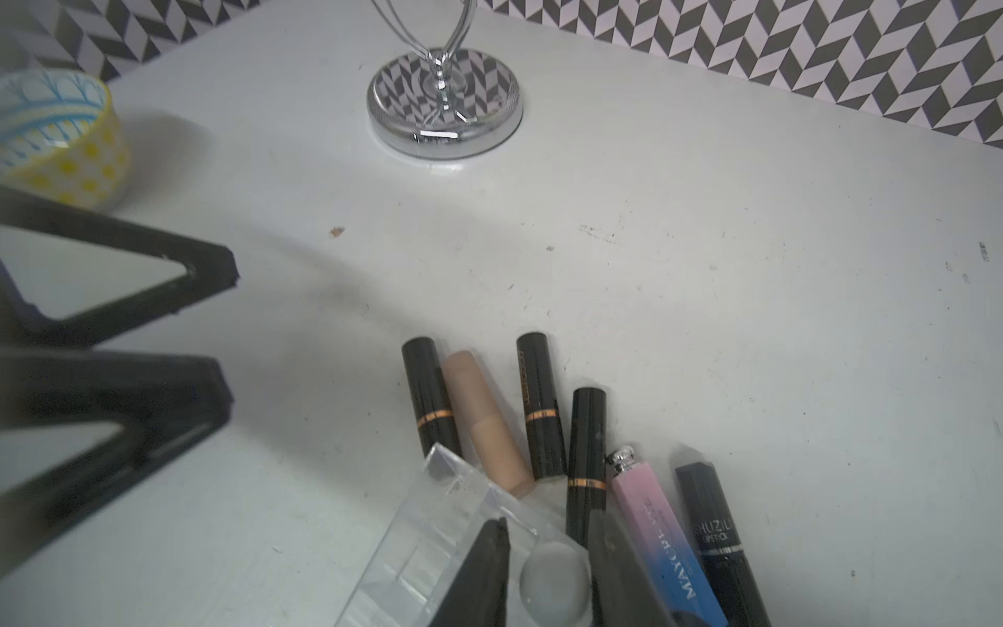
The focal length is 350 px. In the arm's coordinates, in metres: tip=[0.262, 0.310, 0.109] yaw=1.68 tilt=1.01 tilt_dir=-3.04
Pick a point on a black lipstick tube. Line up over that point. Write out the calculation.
Black lipstick tube: pixel (726, 565)
Spot straight below the gripper: (532, 528)
Error right in the picture ≈ 0.093 m
Error up in the picture ≈ -0.008 m
Picture right, in the arm's axes = (cos(yaw), sin(yaw)) = (cos(1.68), sin(1.68)) = (-0.109, 0.994)
Picture up, in the arm's axes = (-sin(yaw), cos(yaw)) = (-0.994, -0.109)
Move = error right · picture right + error up · picture up = 0.093 · (-0.109, 0.994) + (-0.008) · (-0.994, -0.109) = (-0.002, 0.093) m
Goal = tip + move = (0.262, 0.310) + (-0.002, 0.093) = (0.260, 0.403) m
Length of the move = √((-0.002)² + 0.093²) = 0.093 m
Lined up before moving (within 0.02 m)? 0.093 ≥ 0.02, so no
